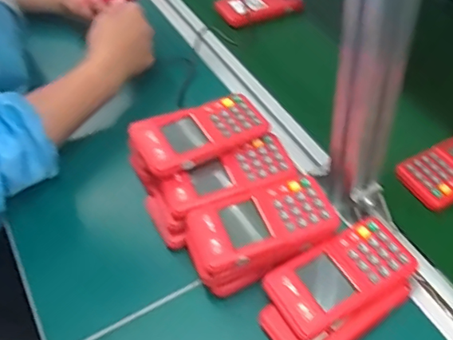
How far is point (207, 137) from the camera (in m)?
0.538
